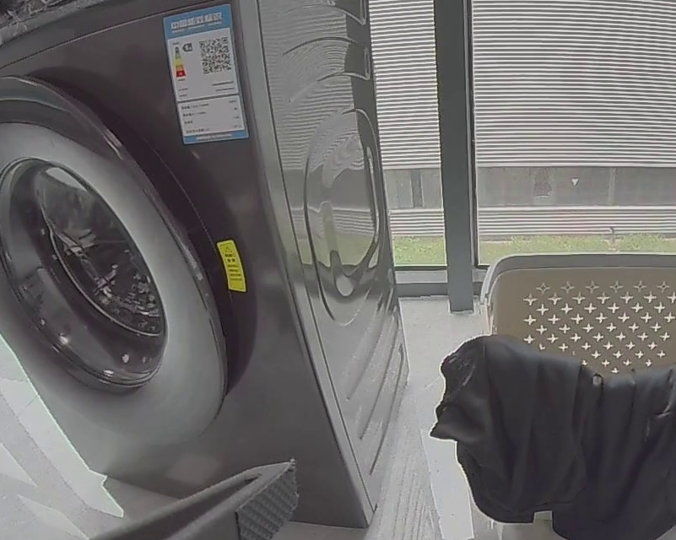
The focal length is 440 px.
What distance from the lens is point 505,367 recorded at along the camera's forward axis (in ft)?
1.39

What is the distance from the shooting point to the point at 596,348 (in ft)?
2.12

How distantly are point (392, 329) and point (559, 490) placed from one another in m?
0.42

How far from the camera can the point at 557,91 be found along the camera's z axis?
92.9 cm

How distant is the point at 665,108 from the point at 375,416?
3.278 ft

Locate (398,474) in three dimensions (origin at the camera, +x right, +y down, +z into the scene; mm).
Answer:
(90, 354, 727)

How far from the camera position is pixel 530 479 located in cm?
43.2

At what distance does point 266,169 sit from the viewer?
384 mm

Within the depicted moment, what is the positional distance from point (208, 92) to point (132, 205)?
4.80 inches

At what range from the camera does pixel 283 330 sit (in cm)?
46.1

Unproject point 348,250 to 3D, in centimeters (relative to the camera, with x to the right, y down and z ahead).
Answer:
(1.4, -2.5, 57.7)

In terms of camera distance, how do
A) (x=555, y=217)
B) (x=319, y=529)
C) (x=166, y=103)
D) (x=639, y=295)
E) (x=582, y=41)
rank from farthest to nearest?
(x=555, y=217) > (x=582, y=41) > (x=319, y=529) > (x=639, y=295) > (x=166, y=103)

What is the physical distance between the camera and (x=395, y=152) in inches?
43.56

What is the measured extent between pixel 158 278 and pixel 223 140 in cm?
15.4

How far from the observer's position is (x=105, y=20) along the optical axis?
35.7cm

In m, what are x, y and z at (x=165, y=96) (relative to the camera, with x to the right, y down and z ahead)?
(-0.156, -0.145, 0.375)

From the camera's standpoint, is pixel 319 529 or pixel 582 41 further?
pixel 582 41

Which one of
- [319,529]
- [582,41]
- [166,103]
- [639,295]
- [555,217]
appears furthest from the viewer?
[555,217]

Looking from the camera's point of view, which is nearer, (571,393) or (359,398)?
(571,393)

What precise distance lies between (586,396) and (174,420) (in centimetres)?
48.3

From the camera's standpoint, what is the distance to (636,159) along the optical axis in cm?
93.7

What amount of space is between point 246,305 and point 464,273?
0.73 metres

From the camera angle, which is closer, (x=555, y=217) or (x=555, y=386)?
(x=555, y=386)
